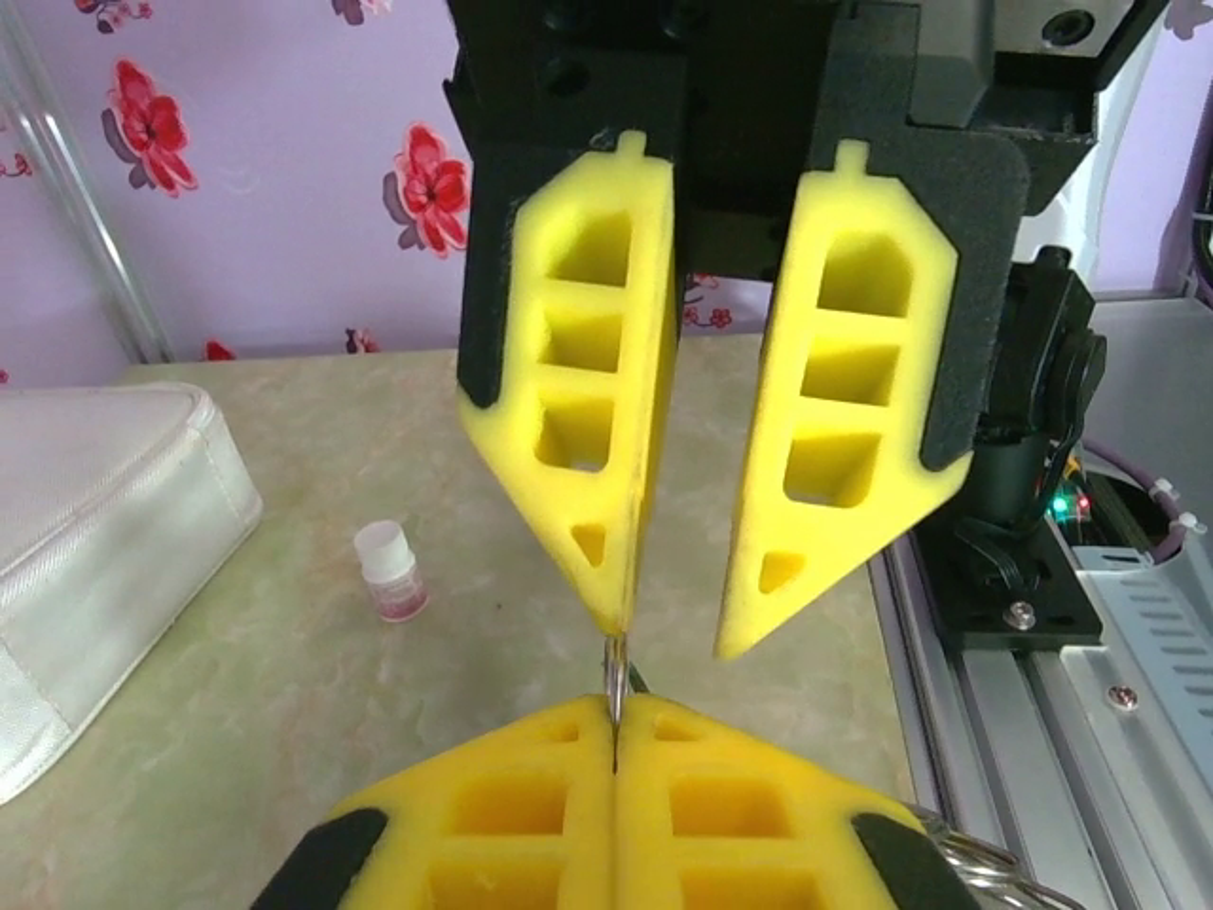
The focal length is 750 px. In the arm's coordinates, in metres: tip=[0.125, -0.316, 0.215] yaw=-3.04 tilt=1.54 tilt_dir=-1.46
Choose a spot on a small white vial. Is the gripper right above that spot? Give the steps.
Small white vial: at (385, 554)
Going straight down, the gripper lands: below the image
Error right in the image ≈ -0.141 m
Error up in the image ≈ 0.234 m
Image right, in the arm's axes = (cos(yaw), sin(yaw)) = (cos(-3.04), sin(-3.04)) = (-0.995, -0.101)
Image up, in the arm's axes = (-sin(yaw), cos(yaw)) = (0.101, -0.995)
Move = error right × image right + error up × image up = -0.141 × (-0.995, -0.101) + 0.234 × (0.101, -0.995) = (0.164, -0.219) m
Goal = tip + move = (0.125, -0.316) + (0.164, -0.219) = (0.289, -0.535) m
Distance to move = √(0.164² + (-0.219)²) = 0.274 m
Lined up (within 0.02 m)? 0.274 ≥ 0.02, so no
